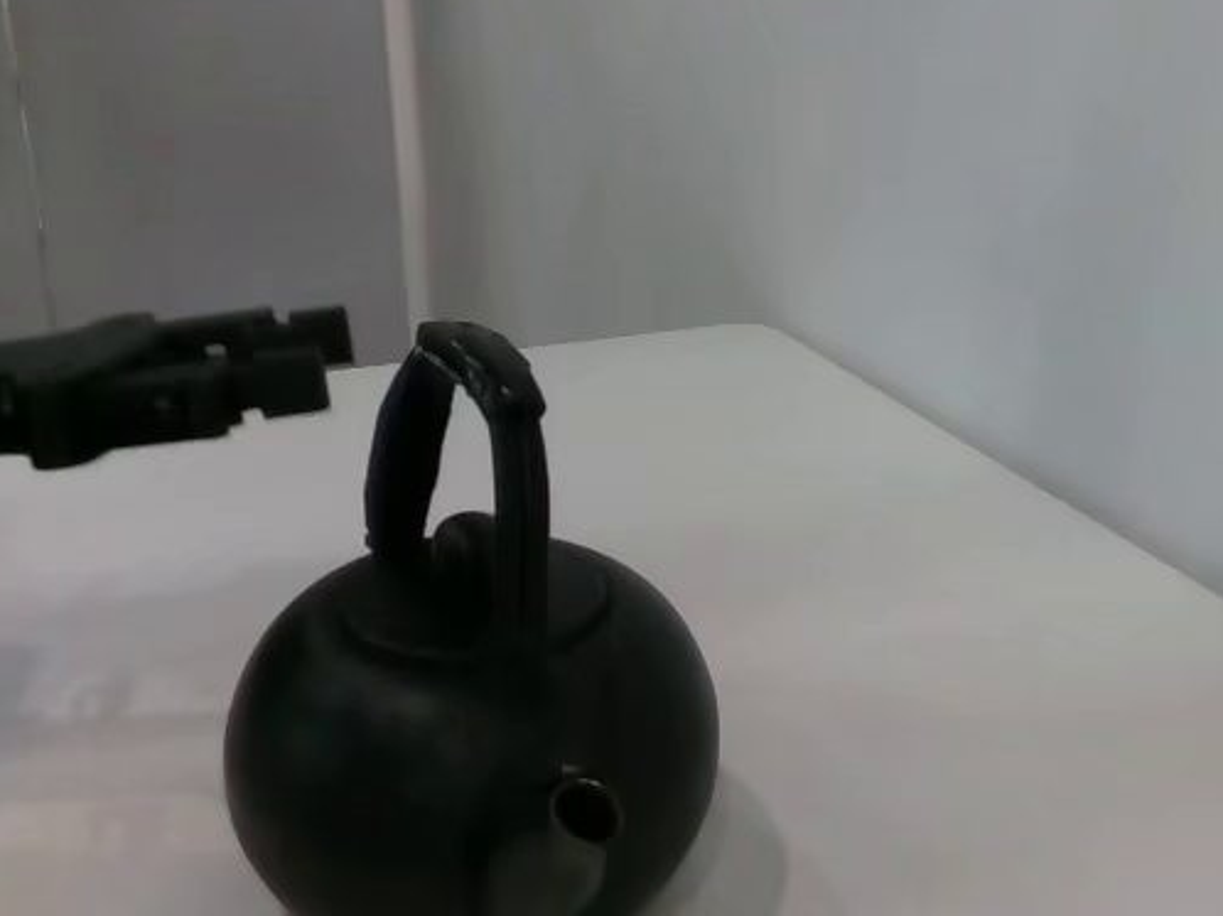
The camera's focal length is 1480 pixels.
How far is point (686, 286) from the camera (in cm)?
94.3
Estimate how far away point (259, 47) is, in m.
1.296
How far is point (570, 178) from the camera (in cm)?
108.5
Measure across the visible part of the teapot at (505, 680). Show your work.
True size ≈ 11.9 cm
Opposite edges: (316, 582), (713, 787)
Size in pixels = √((713 − 316)² + (787 − 582)²) = 447 px
